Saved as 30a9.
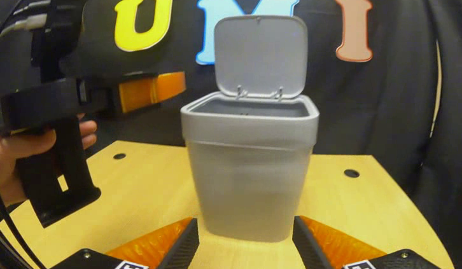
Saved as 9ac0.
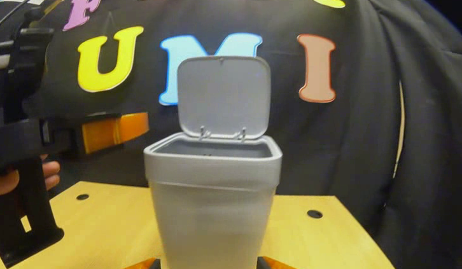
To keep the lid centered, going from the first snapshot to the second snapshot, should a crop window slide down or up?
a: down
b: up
a
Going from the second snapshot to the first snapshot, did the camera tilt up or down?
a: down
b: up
a
